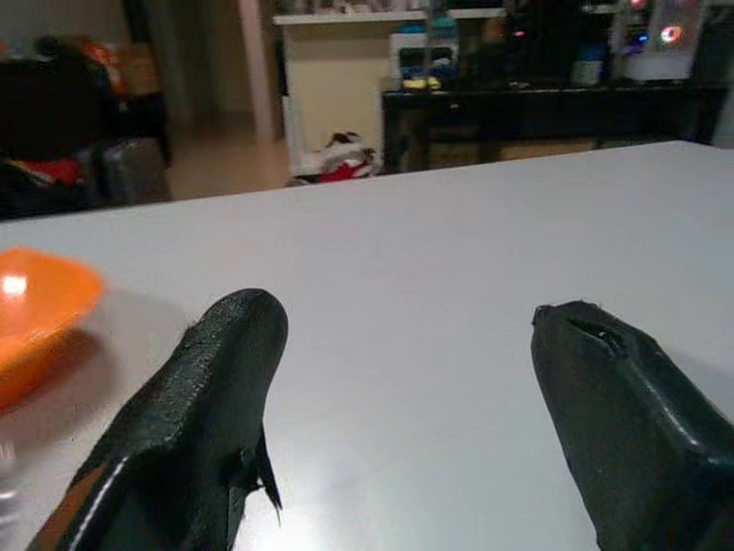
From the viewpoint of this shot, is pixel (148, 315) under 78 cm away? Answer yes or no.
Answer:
yes
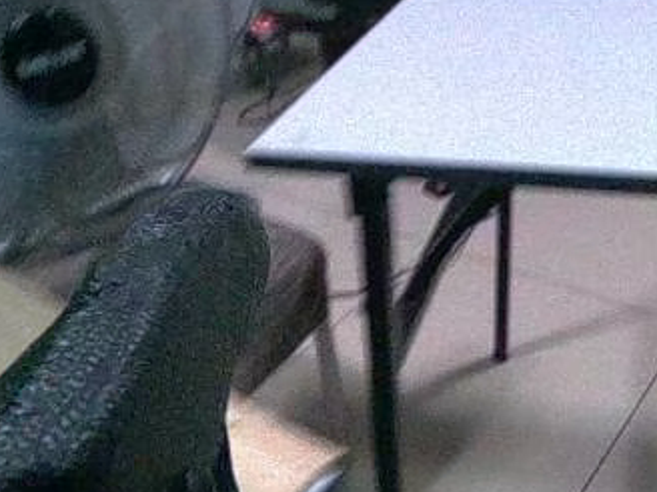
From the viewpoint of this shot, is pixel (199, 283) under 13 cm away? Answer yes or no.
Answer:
yes
